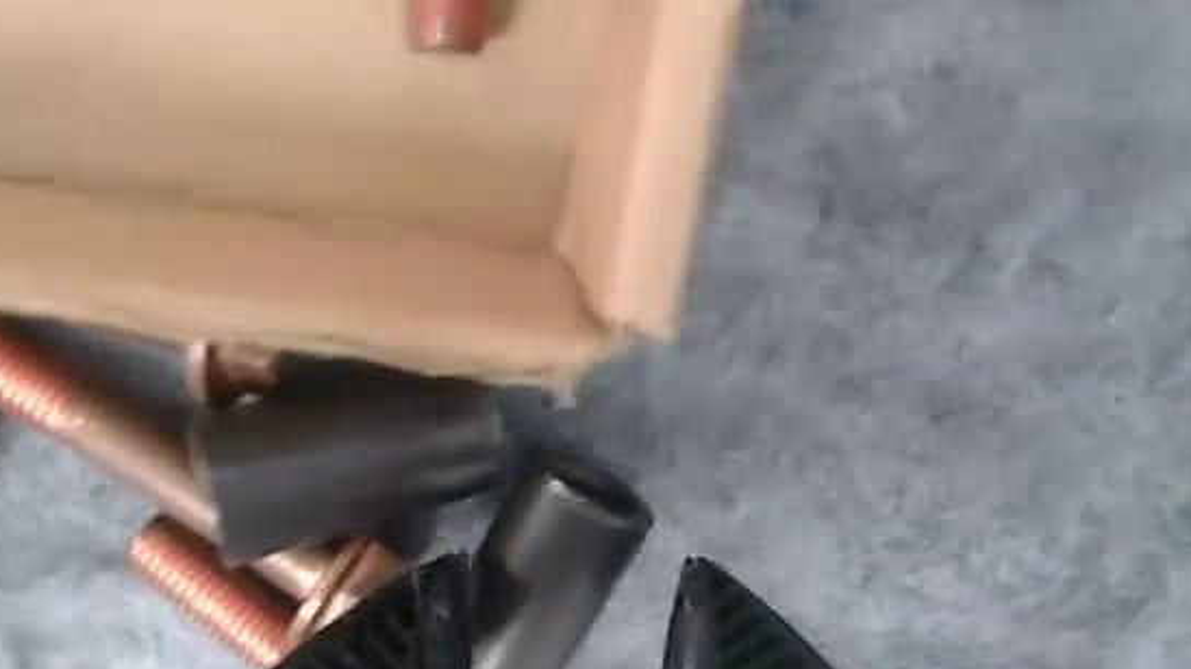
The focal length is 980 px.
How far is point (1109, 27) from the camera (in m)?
0.115
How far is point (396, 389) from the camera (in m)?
0.117
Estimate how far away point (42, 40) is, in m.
0.119
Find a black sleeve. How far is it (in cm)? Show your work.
Position in the image: (353, 470)
Edge pixels: (210, 491), (498, 416)
Apparent size = √((498 - 210)² + (491 - 416)²) = 298 px
Real size ≈ 3.4 cm
Depth = focal length × real size / apparent size = 980 × 3.4 / 298 = 11.2 cm
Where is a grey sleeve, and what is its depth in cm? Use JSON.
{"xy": [546, 557], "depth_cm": 11.9}
